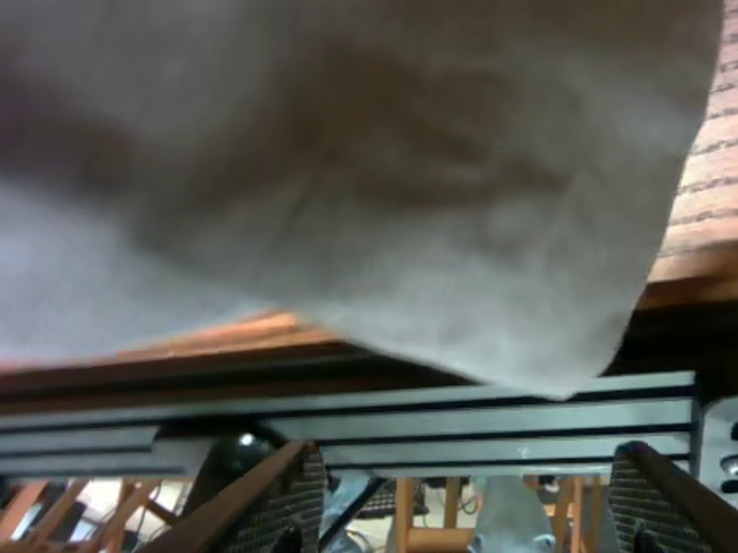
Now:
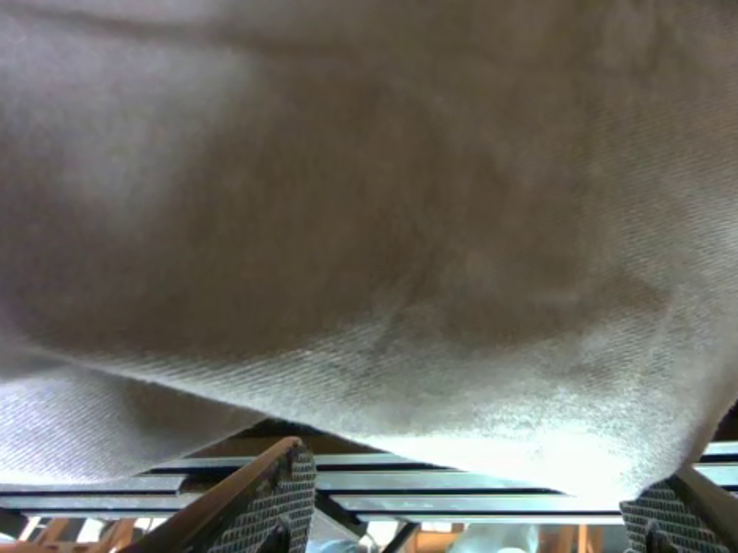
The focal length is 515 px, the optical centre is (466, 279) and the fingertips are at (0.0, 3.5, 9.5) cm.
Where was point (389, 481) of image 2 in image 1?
[354, 428]
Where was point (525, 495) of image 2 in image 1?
[483, 441]
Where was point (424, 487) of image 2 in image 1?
[387, 434]
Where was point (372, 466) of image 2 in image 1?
[335, 409]
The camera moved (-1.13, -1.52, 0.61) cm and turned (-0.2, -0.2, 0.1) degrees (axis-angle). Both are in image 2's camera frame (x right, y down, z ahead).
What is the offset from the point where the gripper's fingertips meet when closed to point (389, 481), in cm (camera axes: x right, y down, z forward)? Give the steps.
In image 1: (354, 428)
Lens distortion: small
Corrected for the turn = (354, 428) rotated by (0.2, 0.2, -0.1) degrees = (356, 426)
Disparity in y = 426 - 481 = -55 px
Pixels from centre = 426 - 279 = 147 px
Depth = (focal length × move down - pixels from centre × move ahead) / disparity = (515 × (-1.52) - 147 × 0.61) / (-55) = (-782.8 - 89.67) / (-55) = -872.47 / (-55) = 15.9 cm
Right of the camera = (x - centre x) × depth / focal length = (389 - 466) × 15.9 / 515 = -2.4 cm
Down from the camera = (y - centre y) × depth / focal length = (481 - 279) × 15.9 / 515 = 6.2 cm
Offset = (right, down, depth) - fingertips = (-2.4, 6.2, 15.9) - (0.0, 3.5, 9.5) = (-2.4, 2.7, 6.4) cm
Would closing now pinch that exact spot? no
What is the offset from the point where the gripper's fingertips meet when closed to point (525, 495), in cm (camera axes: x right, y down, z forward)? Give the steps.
In image 1: (483, 441)
Lens distortion: small
Corrected for the turn = (483, 441) rotated by (0.2, 0.2, -0.1) degrees = (485, 439)
Disparity in y = 439 - 495 = -56 px
Pixels from centre = 439 - 279 = 160 px
Depth = (focal length × move down - pixels from centre × move ahead) / disparity = (515 × (-1.52) - 160 × 0.61) / (-56) = (-782.8 - 97.6) / (-56) = -880.4 / (-56) = 15.7 cm
Right of the camera = (x - centre x) × depth / focal length = (525 - 466) × 15.7 / 515 = 1.8 cm
Down from the camera = (y - centre y) × depth / focal length = (495 - 279) × 15.7 / 515 = 6.6 cm
Offset = (right, down, depth) - fingertips = (1.8, 6.6, 15.7) - (0.0, 3.5, 9.5) = (1.8, 3.1, 6.2) cm
Would closing now pinch that exact spot? no
